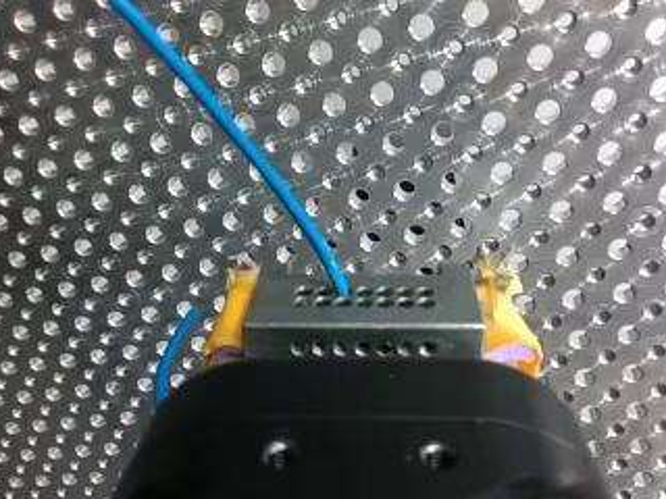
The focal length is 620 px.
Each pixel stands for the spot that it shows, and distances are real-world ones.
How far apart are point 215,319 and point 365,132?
4.75 inches

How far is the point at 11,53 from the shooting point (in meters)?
0.28

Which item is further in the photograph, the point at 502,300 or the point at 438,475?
the point at 502,300

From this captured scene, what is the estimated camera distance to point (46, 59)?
0.27 metres

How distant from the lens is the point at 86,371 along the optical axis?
34.4 centimetres

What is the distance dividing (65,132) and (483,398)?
25.7 cm

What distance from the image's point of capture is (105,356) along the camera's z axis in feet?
1.11

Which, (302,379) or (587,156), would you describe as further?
(587,156)

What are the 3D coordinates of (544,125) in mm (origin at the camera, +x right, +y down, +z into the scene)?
(81, -47, 236)

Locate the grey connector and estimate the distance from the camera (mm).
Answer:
[365, 308], 113 mm

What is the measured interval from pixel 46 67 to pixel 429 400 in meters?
0.26

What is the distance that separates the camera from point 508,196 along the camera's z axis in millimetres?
251

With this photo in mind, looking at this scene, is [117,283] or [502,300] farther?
[117,283]

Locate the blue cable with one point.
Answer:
(236, 134)

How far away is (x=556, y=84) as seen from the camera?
22.9 cm

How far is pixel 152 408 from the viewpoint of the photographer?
13.55 inches

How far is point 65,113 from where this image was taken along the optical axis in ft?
0.93

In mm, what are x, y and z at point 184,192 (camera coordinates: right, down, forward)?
(-67, -26, 286)
